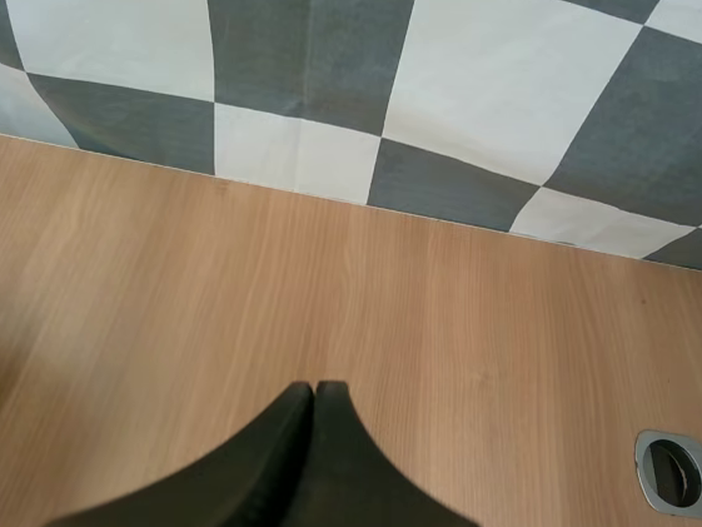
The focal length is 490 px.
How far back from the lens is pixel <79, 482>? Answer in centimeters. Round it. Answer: 35 cm.
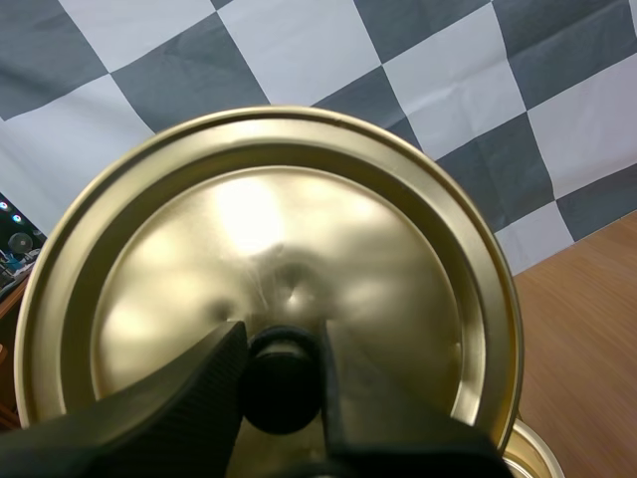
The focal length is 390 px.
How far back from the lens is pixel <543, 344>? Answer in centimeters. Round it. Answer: 51 cm.
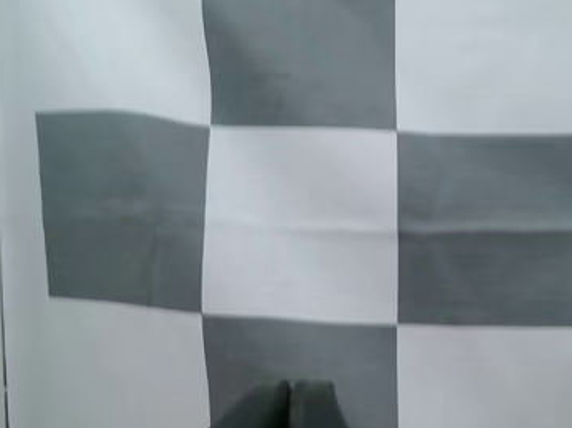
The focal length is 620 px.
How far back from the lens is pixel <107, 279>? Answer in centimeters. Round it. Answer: 53 cm.
